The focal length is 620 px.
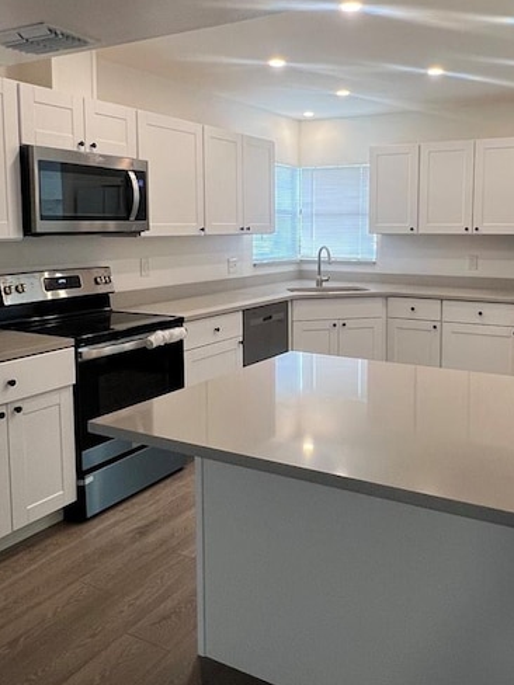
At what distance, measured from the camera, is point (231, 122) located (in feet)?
16.2

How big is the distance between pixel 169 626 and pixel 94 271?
205cm

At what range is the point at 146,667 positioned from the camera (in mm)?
2202

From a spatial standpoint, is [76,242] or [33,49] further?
[76,242]

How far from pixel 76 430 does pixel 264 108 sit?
11.1 feet

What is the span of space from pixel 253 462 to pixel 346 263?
15.1 feet

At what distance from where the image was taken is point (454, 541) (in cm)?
166

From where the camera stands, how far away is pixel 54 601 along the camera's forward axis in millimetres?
2587

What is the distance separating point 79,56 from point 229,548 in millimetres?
2728

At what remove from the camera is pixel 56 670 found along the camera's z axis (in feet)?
7.29

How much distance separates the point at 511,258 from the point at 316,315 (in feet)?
5.51

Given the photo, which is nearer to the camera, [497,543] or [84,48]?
[497,543]

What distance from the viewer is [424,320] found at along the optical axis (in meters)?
4.88

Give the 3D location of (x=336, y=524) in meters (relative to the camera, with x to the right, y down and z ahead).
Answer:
(0.23, 0.52, 1.84)

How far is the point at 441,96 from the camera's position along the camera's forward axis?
4.58m

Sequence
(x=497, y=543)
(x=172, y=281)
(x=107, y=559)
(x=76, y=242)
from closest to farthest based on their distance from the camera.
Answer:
(x=497, y=543), (x=107, y=559), (x=76, y=242), (x=172, y=281)

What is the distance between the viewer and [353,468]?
1.32 metres

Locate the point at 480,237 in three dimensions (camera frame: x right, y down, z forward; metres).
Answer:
(1.89, -0.88, 5.01)

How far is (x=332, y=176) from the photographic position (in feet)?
19.0

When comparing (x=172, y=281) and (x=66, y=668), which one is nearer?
(x=66, y=668)

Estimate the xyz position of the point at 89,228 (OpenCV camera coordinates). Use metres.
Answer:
(-0.85, -0.60, 3.27)

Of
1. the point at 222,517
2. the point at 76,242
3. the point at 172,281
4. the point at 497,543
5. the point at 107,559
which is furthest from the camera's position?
the point at 172,281

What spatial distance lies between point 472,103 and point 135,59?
2709 mm
